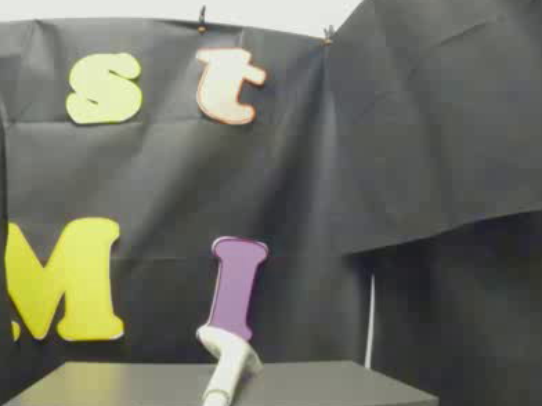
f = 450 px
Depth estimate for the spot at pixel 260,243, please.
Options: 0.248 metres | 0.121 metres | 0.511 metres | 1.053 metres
1.053 metres
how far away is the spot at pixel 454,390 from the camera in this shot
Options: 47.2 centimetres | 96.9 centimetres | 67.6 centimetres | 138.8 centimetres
67.6 centimetres
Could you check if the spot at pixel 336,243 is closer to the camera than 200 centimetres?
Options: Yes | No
Yes
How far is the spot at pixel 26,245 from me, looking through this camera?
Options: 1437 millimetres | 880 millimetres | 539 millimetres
880 millimetres
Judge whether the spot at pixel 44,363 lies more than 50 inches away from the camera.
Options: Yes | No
No
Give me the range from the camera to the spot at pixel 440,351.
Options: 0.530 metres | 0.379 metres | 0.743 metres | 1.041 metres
0.743 metres
